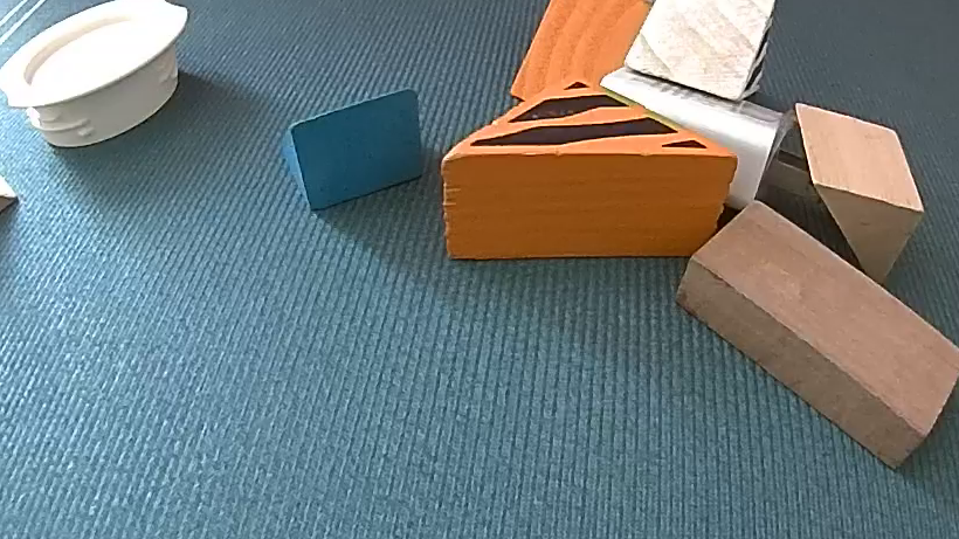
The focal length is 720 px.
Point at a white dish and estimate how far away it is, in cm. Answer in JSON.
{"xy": [95, 76], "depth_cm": 17.5}
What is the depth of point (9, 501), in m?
0.120
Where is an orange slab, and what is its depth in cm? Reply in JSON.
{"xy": [575, 175], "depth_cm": 13.8}
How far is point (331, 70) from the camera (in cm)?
20.6
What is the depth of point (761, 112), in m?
0.153
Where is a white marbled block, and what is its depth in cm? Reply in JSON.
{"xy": [705, 28], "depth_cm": 16.2}
